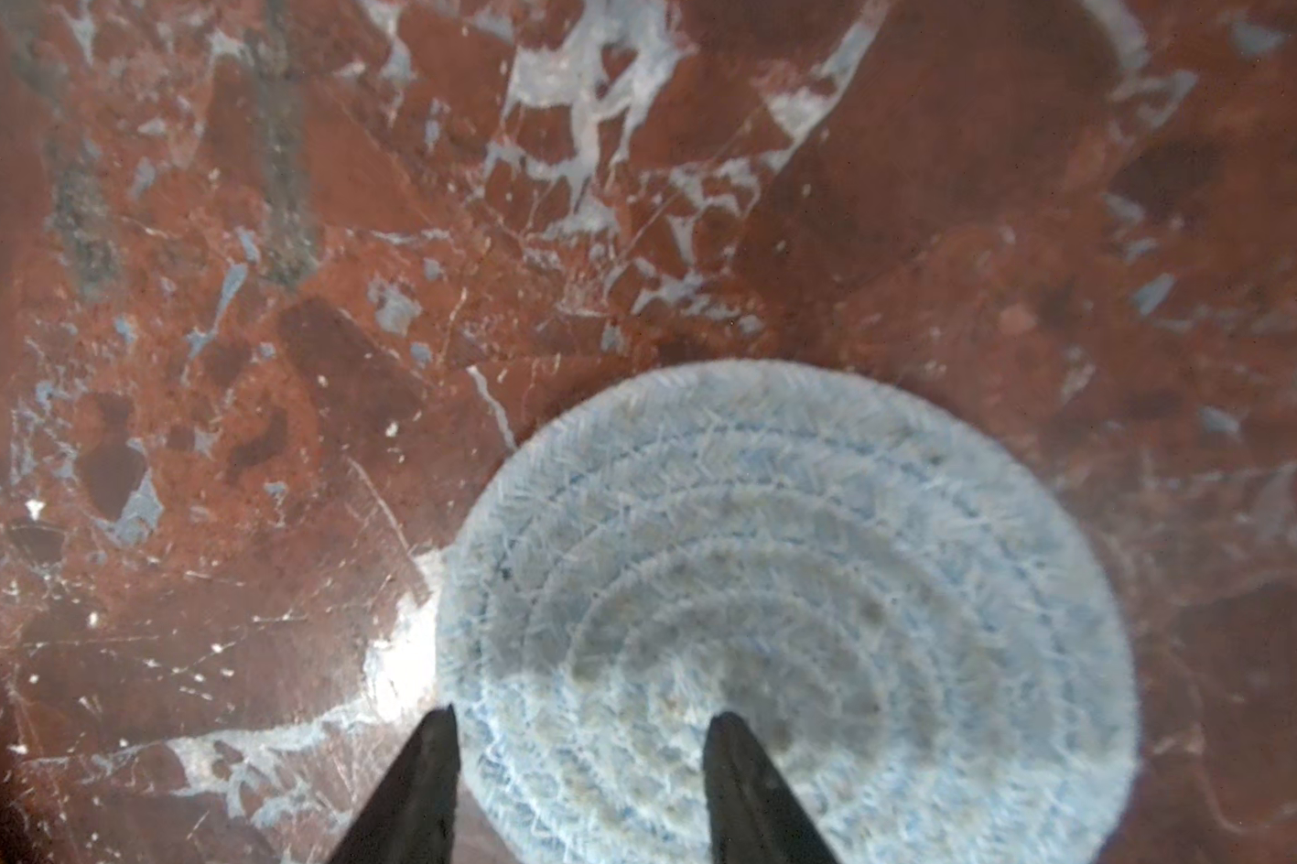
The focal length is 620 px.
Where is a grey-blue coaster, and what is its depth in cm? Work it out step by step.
Location: (757, 539)
Edges: (437, 646), (1128, 646)
Span in pixels = 1128 − 437 = 691 px
Actual span ≈ 10.6 cm
Depth = focal length × actual span / span in pixels = 620 × 10.6 / 691 = 9.5 cm
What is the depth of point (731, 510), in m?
0.094
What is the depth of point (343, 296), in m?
0.105
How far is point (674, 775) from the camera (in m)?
0.107
